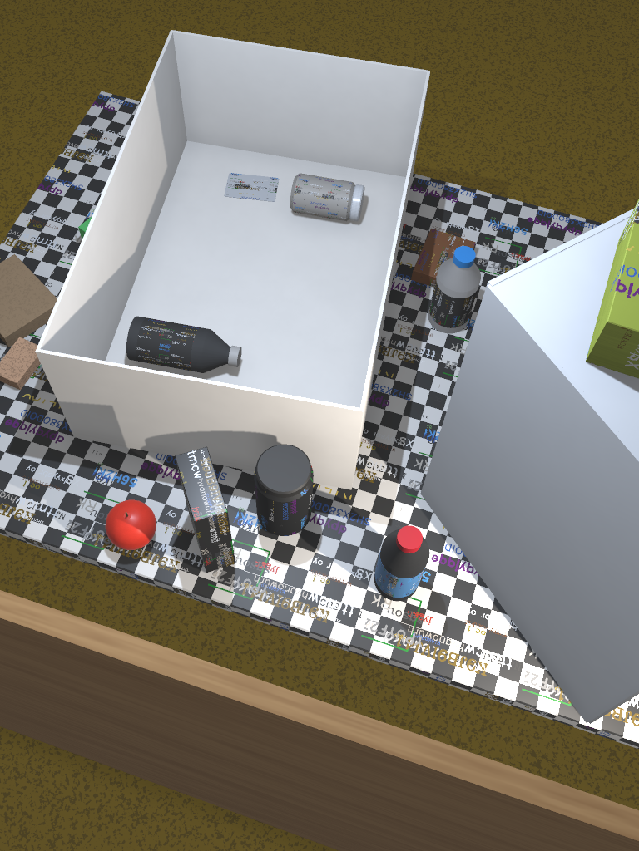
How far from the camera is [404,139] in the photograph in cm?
143.9

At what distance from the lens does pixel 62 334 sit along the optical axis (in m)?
1.128

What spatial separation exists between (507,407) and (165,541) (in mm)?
521

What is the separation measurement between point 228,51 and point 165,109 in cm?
13.1

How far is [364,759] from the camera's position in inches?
27.63

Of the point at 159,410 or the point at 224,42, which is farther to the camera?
the point at 224,42

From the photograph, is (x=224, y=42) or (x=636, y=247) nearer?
(x=636, y=247)

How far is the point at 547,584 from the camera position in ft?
3.283

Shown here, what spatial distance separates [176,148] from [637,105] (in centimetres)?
165.3

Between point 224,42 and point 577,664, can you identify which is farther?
point 224,42

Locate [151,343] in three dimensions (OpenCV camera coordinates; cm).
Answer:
(-24.0, -11.7, 126.2)

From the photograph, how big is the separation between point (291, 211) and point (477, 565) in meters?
0.668

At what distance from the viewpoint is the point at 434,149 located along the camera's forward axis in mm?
2452

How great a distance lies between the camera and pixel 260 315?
136.3 cm

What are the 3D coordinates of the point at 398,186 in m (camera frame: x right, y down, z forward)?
(0.133, -0.406, 1.500)

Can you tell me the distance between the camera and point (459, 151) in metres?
2.450

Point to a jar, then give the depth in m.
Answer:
(284,489), 1.074 m

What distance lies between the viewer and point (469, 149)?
2.456 metres
